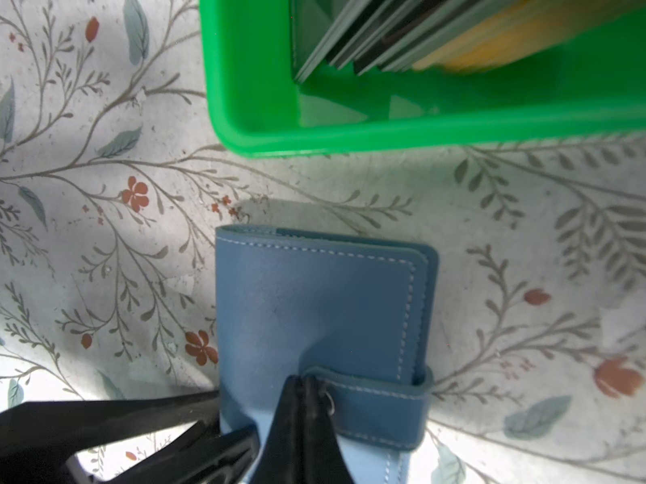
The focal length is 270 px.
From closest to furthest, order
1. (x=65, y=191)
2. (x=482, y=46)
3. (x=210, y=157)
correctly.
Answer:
(x=482, y=46), (x=210, y=157), (x=65, y=191)

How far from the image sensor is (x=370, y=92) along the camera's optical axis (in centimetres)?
8.9

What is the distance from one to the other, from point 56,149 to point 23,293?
0.302 feet

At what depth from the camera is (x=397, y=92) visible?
87mm

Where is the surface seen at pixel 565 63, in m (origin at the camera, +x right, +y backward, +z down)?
(0.066, -0.078, -0.045)

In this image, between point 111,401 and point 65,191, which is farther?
point 65,191

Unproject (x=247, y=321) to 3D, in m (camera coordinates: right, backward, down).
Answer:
(-0.028, -0.097, 0.027)

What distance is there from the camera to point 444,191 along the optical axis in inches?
3.59

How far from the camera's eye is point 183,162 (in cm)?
11.0

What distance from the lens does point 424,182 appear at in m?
0.092

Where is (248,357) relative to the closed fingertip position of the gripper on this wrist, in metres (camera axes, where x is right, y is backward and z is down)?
(-0.020, -0.005, -0.008)

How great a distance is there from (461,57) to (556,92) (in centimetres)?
3.0

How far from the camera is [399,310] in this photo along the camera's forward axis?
8.6cm

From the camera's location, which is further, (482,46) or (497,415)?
(497,415)

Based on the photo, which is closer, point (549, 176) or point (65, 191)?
point (549, 176)

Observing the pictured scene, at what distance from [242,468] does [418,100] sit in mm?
140

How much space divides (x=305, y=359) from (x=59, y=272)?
0.489 ft

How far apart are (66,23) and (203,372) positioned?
6.36 inches

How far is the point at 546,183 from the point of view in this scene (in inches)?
3.35

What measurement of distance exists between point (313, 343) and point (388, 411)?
1.24 inches

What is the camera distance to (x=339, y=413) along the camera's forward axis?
94 mm

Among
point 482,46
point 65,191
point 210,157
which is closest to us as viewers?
point 482,46

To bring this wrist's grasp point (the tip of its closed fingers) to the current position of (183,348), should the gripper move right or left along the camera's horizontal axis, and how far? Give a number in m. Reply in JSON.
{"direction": "left", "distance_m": 0.061}

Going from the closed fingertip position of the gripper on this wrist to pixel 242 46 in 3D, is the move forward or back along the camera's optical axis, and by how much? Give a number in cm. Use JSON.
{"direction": "back", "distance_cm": 3.2}

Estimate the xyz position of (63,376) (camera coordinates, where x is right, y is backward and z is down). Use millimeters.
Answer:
(-161, -158, 78)

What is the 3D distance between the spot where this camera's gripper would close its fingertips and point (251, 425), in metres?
0.031

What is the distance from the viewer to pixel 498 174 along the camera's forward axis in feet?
0.286
